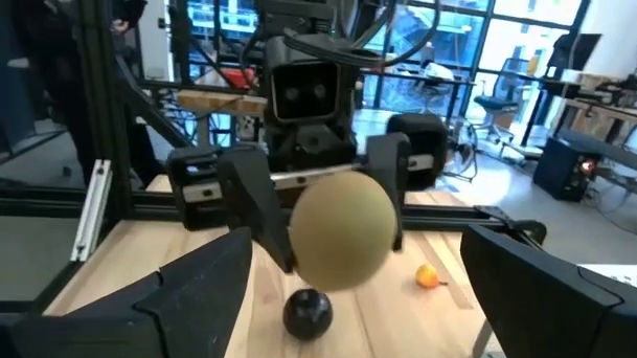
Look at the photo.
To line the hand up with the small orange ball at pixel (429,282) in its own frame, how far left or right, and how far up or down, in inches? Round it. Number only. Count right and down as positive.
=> (5, 10)
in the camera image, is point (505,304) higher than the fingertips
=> no
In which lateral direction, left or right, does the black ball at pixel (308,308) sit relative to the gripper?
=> left
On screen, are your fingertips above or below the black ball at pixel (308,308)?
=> above
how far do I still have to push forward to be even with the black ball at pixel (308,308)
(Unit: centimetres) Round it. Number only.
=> 22
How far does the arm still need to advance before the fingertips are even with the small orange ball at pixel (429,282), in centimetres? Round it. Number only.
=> 32
